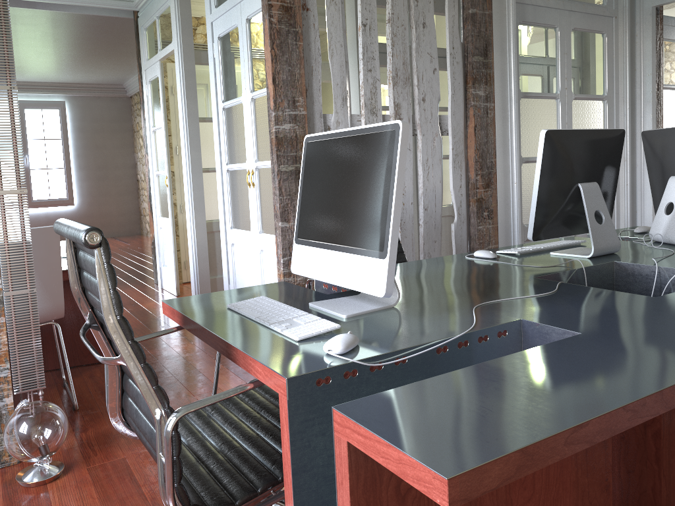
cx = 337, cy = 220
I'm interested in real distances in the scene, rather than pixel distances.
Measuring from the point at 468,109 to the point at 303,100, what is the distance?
112 centimetres

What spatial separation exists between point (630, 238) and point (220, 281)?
3.44 meters

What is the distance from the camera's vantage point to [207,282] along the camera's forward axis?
16.3 ft

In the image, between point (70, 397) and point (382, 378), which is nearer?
point (382, 378)

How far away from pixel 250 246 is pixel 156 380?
107 inches

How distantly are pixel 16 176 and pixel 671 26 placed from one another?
4.61 m

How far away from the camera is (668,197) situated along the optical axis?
245 cm

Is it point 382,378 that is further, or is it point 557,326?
point 557,326

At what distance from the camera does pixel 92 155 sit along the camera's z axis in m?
11.4

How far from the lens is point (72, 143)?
11235 mm

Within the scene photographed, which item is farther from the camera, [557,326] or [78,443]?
[78,443]

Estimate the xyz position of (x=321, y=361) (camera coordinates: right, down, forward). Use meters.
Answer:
(-0.03, 0.28, 1.15)

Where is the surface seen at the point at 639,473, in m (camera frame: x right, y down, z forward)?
(0.81, 0.68, 1.57)

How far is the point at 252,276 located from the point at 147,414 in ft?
8.40

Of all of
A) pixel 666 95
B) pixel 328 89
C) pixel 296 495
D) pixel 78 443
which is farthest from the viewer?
pixel 328 89

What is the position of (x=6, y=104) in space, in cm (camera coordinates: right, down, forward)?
(-128, -45, 226)

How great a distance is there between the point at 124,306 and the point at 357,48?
3.02 metres

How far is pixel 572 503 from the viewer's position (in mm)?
1196

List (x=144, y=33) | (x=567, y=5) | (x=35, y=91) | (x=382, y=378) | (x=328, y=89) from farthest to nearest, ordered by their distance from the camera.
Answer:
(x=35, y=91), (x=328, y=89), (x=144, y=33), (x=567, y=5), (x=382, y=378)

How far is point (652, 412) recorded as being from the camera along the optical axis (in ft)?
3.02

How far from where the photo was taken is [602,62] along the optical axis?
4.10 m

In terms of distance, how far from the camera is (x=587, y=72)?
4021 millimetres

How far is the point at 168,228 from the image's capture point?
555 centimetres
